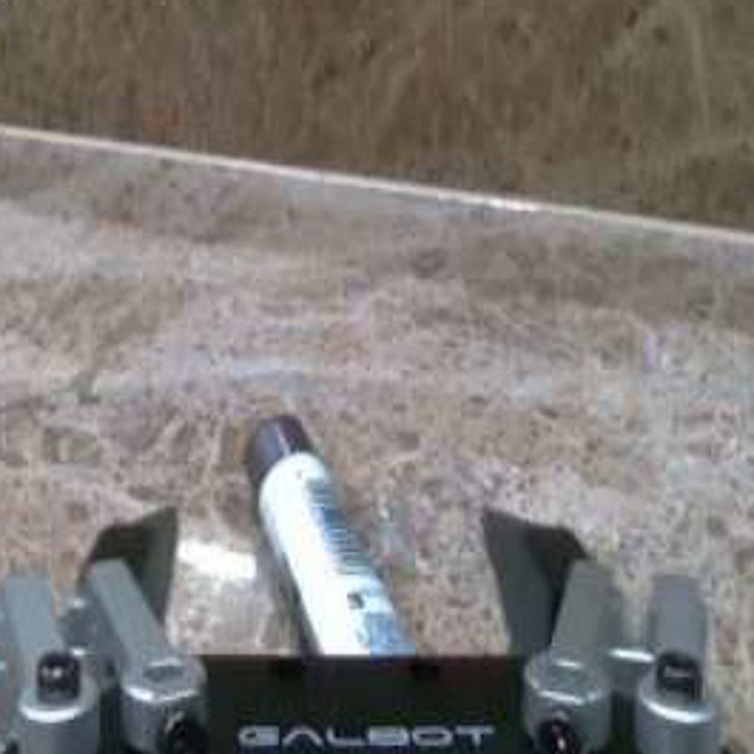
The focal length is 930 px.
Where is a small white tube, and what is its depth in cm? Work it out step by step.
Position in the image: (320, 547)
Edge pixels: (275, 565), (355, 528)
Span in pixels = sqrt((355 - 275)**2 + (565 - 528)**2) = 88 px
True span ~ 2.3 cm
Distance from the camera = focal length * true span / span in pixels = 930 * 2.3 / 88 = 24.3 cm
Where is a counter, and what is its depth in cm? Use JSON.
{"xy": [735, 408], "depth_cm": 30.0}
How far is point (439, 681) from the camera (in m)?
0.14
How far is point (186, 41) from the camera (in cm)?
39.8
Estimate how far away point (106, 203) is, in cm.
39.8
